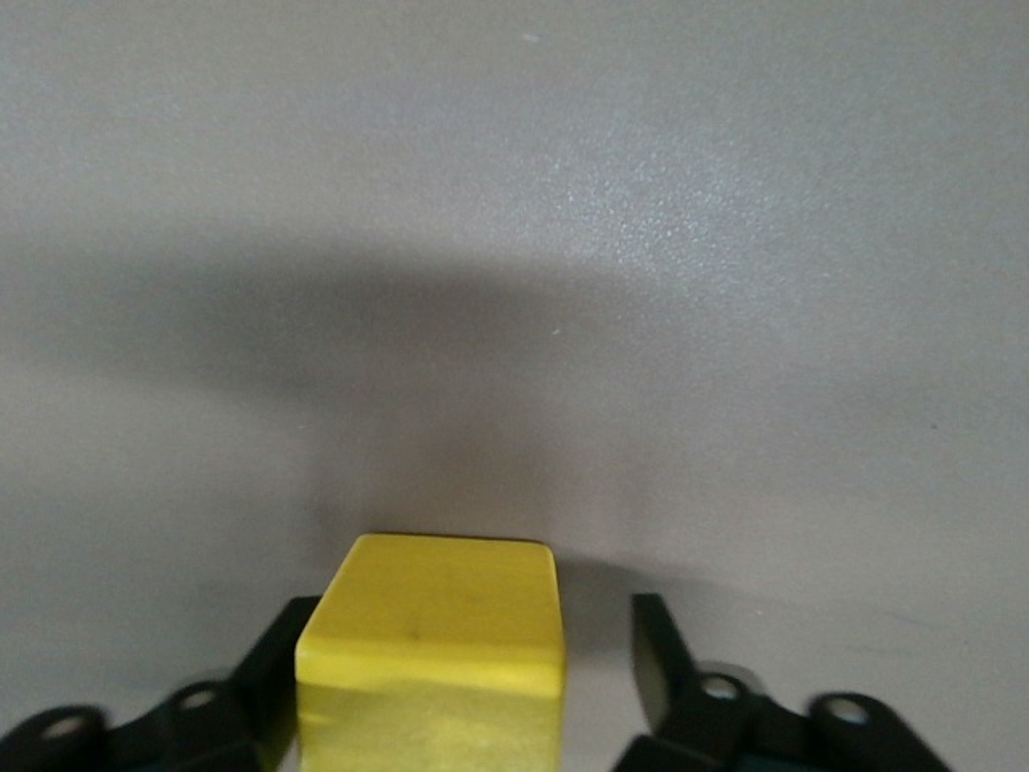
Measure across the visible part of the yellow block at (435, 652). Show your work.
Real span ≈ 4.8 cm
Endpoints: (296, 652), (563, 652)
Span in the image = 563 − 296 = 267 px
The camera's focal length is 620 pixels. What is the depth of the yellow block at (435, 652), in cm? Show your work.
Depth = focal length × real span ÷ span in the image = 620 × 4.8 ÷ 267 = 11.1 cm
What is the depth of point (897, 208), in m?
0.141
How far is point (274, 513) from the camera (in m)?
0.154
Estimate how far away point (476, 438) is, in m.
0.150
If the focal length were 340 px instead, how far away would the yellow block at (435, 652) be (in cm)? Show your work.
Depth = focal length × real span ÷ span in the image = 340 × 4.8 ÷ 267 = 6.1 cm
